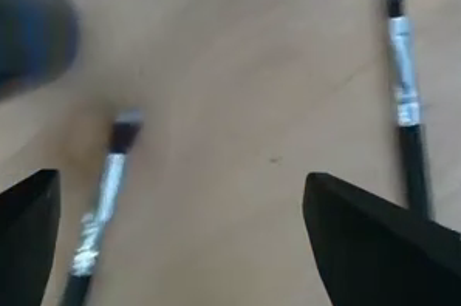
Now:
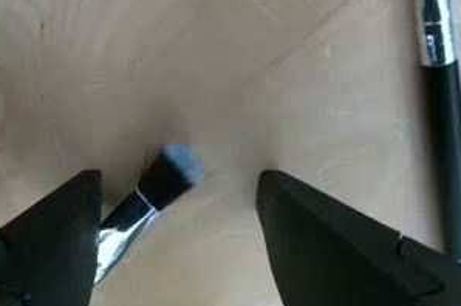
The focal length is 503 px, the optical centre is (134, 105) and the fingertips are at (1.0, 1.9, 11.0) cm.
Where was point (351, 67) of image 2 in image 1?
[351, 121]
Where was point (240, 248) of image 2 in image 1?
[270, 247]
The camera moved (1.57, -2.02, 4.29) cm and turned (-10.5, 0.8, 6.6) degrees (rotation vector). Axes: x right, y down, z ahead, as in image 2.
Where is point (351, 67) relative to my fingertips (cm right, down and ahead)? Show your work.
Match in image 1: (351, 121)
Lens distortion: small
Without the rotation = (351, 121) rotated by (10.5, -0.8, -6.6) degrees = (341, 4)
Parallax in y = 4 - 67 = -63 px
Pixels from centre = 4 - 105 = -101 px
Depth = (focal length * move down - pixels from centre * move ahead) / parallax = (503 * (-2.02) - (-101) * 4.29) / (-63) = (-1016.06 - (-433.29)) / (-63) = -582.77 / (-63) = 9.3 cm
Right of the camera = (x - centre x) * depth / focal length = (351 - 134) * 9.3 / 503 = 4.0 cm
Down from the camera = (y - centre y) * depth / focal length = (67 - 105) * 9.3 / 503 = -0.7 cm
Offset = (right, down, depth) - fingertips = (4.0, -0.7, 9.3) - (1.0, 1.9, 11.0) = (3.0, -2.6, -1.7) cm
Would closing now pinch that exact spot? no
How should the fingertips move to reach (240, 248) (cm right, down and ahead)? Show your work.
Match in image 1: (270, 247)
Lens distortion: small
Without the rotation = (270, 247) rotated by (10.5, -0.8, -6.6) degrees = (268, 136)
Parallax in y = 136 - 248 = -112 px
Pixels from centre = 136 - 105 = 31 px
Depth = (focal length * move down - pixels from centre * move ahead) / parallax = (503 * (-2.02) - 31 * 4.29) / (-112) = (-1016.06 - 132.99) / (-112) = -1149.05 / (-112) = 10.3 cm
Right of the camera = (x - centre x) * depth / focal length = (240 - 134) * 10.3 / 503 = 2.2 cm
Down from the camera = (y - centre y) * depth / focal length = (248 - 105) * 10.3 / 503 = 2.9 cm
Offset = (right, down, depth) - fingertips = (2.2, 2.9, 10.3) - (1.0, 1.9, 11.0) = (1.2, 1.0, -0.7) cm
Would closing now pinch that exact spot? yes
